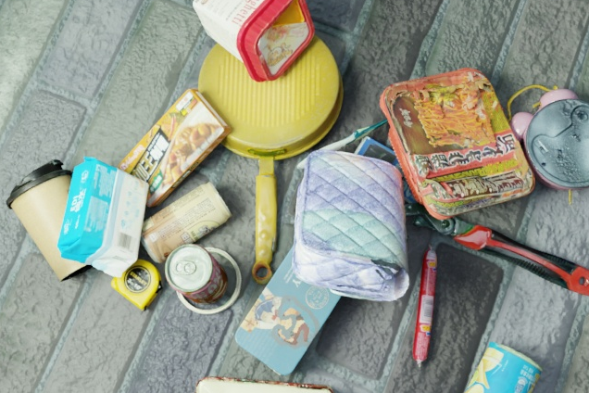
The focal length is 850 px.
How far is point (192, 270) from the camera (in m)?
0.996
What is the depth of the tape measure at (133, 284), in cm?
110.1
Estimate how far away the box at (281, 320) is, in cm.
106.0
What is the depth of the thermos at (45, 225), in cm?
110.4
